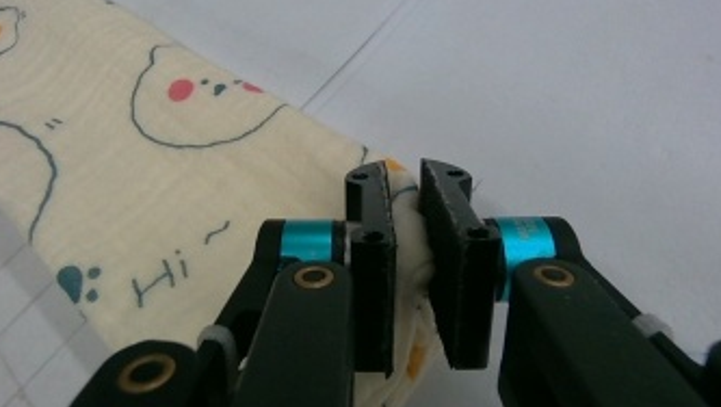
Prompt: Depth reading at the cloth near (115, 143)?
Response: approx. 13.1 centimetres

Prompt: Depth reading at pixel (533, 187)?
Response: approx. 12.3 centimetres

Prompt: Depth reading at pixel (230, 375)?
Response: approx. 6.4 centimetres

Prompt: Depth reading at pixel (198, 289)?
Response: approx. 10.5 centimetres

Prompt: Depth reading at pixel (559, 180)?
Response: approx. 12.2 centimetres

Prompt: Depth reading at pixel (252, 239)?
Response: approx. 10.8 centimetres

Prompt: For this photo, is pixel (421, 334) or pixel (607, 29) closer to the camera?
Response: pixel (421, 334)

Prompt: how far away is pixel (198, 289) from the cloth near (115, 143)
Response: approx. 5.6 centimetres

